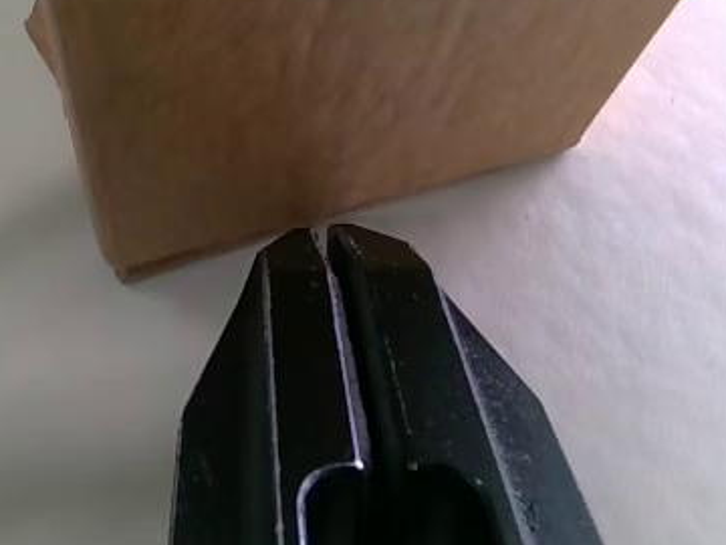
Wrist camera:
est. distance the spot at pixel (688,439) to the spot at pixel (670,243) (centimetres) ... 2.7
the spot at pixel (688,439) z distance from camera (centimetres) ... 10.4
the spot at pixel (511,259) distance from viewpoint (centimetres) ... 11.1
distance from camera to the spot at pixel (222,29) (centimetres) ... 6.4
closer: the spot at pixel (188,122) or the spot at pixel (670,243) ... spot at pixel (188,122)
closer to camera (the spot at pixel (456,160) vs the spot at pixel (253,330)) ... spot at pixel (253,330)
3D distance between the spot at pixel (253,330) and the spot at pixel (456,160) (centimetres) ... 4.4
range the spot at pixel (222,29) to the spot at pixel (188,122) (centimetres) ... 1.2
